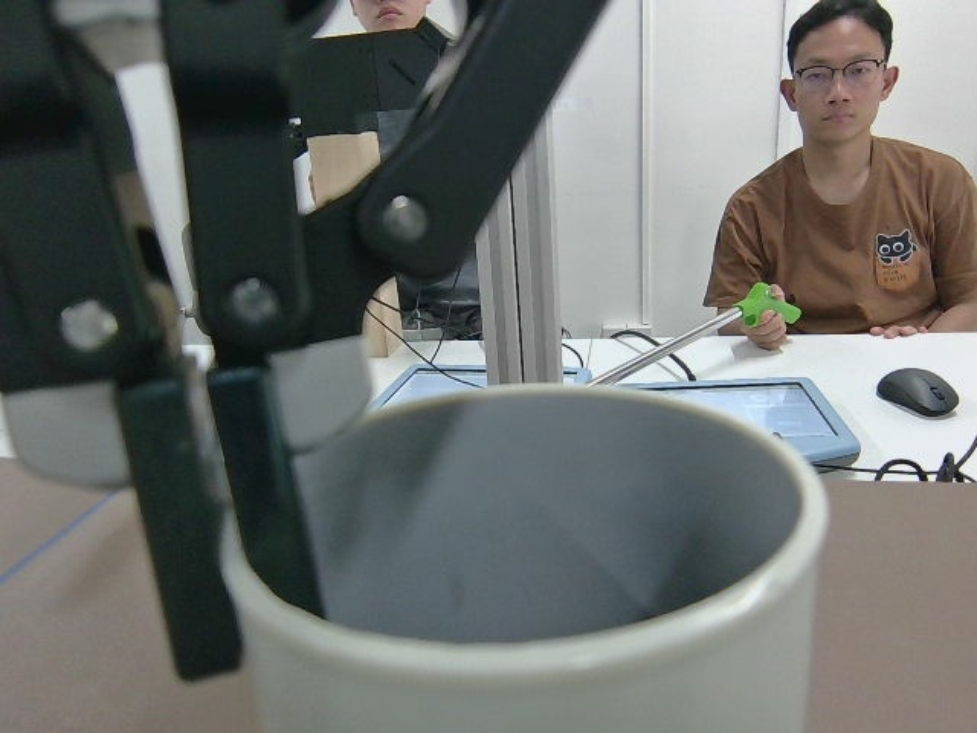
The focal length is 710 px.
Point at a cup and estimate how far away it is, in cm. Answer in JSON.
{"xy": [554, 558], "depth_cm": 14.1}
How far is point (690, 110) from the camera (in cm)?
226.4
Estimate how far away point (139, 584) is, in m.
0.531
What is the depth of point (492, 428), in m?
0.142
